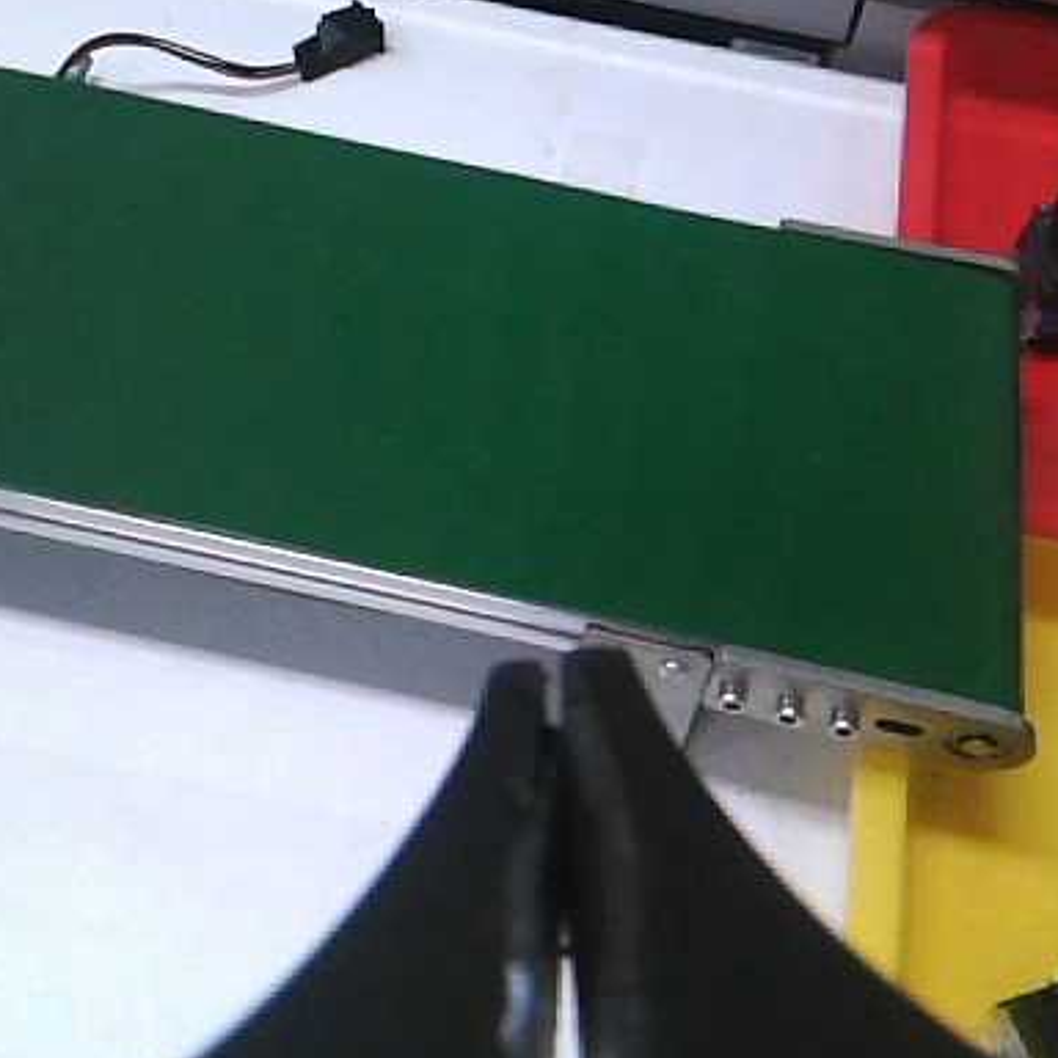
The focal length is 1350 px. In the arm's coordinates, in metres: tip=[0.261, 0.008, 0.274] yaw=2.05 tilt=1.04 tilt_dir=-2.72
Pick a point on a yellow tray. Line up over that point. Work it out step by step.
Yellow tray: at (987, 880)
Spot straight below the gripper: below the image
Gap right in the image ≈ 0.137 m
Gap up in the image ≈ 0.084 m
Image right, in the arm's axes = (cos(yaw), sin(yaw)) = (cos(2.05), sin(2.05)) = (-0.461, 0.887)
Image up, in the arm's axes = (-sin(yaw), cos(yaw)) = (-0.887, -0.461)
Move = gap right × image right + gap up × image up = 0.137 × (-0.461, 0.887) + 0.084 × (-0.887, -0.461) = (-0.138, 0.083) m
Goal = tip + move = (0.261, 0.008) + (-0.138, 0.083) = (0.123, 0.091) m
Length of the move = √((-0.138)² + 0.083²) = 0.161 m
Lined up before the move (within 0.02 m)? 0.161 ≥ 0.02, so no
